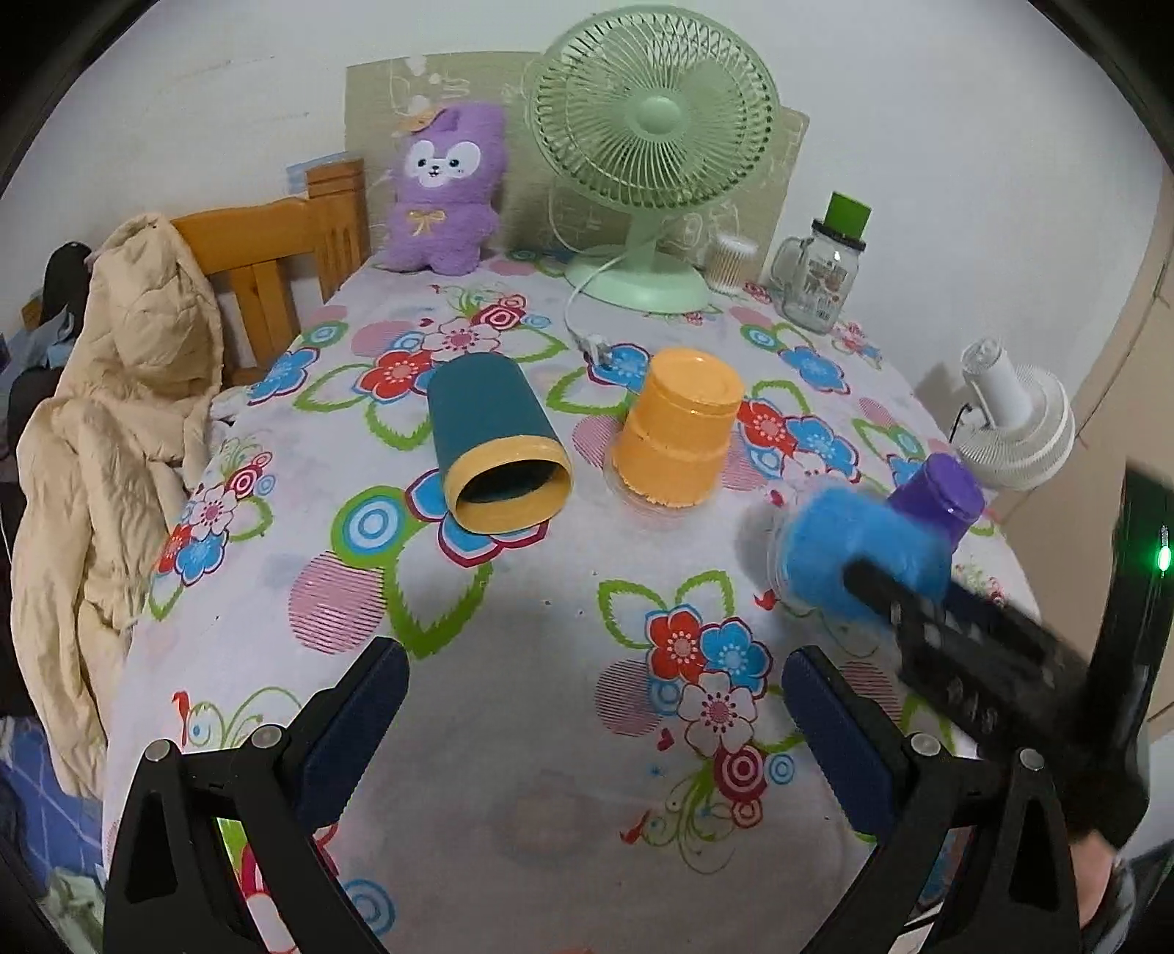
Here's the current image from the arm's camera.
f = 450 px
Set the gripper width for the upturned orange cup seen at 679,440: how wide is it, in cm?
5.9 cm
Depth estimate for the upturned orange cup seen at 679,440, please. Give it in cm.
23.4 cm
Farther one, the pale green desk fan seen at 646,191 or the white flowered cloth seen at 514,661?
the pale green desk fan
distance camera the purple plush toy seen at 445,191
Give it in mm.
385 mm
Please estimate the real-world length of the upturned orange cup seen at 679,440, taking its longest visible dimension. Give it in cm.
9.3 cm
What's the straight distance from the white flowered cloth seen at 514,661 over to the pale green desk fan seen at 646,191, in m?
0.388 m
